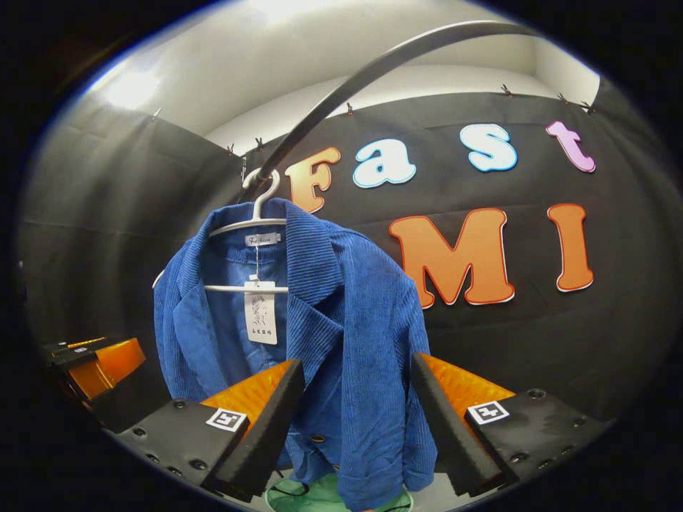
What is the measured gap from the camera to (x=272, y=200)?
303 mm

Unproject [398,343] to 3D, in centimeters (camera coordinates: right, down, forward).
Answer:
(6.5, 11.4, 23.9)

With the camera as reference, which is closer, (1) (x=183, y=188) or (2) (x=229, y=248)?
(2) (x=229, y=248)

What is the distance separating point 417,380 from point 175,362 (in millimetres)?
320

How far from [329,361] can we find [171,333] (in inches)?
9.26

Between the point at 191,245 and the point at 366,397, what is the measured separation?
0.33 m

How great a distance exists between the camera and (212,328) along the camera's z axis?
263mm

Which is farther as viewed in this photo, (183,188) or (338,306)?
(183,188)

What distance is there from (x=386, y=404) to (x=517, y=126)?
1.07 m

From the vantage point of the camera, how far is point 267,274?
0.976 ft

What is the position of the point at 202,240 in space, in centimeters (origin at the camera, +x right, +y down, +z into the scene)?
(-19.9, -2.7, 28.2)

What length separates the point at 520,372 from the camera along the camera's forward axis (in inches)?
16.61

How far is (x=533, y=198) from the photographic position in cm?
50.1

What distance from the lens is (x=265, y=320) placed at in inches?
11.16

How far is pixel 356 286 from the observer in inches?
9.46

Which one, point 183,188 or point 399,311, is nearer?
point 399,311

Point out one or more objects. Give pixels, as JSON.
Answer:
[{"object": "white hanger", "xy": [249, 222]}, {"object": "dark rail", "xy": [356, 78]}]

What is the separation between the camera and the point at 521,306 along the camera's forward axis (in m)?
0.47
